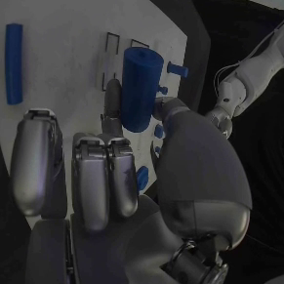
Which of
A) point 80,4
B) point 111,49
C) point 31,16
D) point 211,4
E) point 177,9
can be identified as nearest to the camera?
point 31,16

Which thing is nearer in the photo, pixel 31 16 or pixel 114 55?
pixel 31 16

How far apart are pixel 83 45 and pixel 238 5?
147.8cm

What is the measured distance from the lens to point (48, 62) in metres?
0.09

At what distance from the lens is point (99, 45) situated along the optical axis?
5.08 inches

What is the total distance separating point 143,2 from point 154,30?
0.05 meters

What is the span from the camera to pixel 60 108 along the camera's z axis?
12.0 cm

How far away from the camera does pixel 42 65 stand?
9.0cm

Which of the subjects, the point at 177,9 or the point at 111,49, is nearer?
the point at 111,49

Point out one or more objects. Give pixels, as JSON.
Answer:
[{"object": "blue rod", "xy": [14, 62]}]

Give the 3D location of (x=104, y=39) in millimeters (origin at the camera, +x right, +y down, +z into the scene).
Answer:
(-43, -95, 131)

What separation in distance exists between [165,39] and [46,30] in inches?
8.36

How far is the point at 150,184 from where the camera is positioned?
1.380ft

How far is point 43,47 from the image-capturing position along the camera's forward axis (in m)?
0.08

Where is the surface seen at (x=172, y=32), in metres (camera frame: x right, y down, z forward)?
(0.070, -0.186, 0.239)

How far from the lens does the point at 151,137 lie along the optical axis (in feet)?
1.01

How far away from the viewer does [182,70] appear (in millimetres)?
236

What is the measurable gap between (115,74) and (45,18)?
0.10 metres
